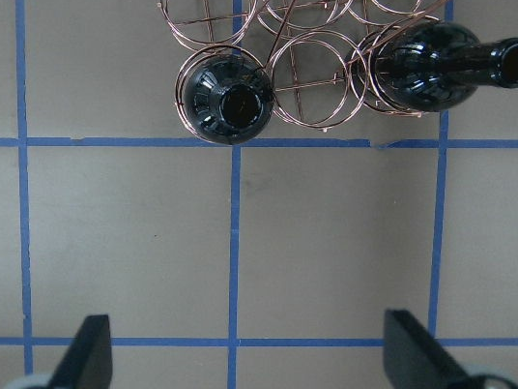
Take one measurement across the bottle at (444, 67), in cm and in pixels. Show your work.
True span ≈ 6.6 cm
Edges: (444, 22), (444, 108)
Span in pixels = 108 - 22 = 86 px
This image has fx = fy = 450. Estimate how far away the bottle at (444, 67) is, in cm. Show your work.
Distance from the camera = focal length × true span / span in pixels = 450 × 6.6 / 86 = 34.5 cm
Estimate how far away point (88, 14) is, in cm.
49.4
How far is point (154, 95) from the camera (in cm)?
50.3
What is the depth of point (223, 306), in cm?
52.6
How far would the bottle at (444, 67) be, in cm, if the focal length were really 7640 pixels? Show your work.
Distance from the camera = focal length × true span / span in pixels = 7640 × 6.6 / 86 = 586.3 cm
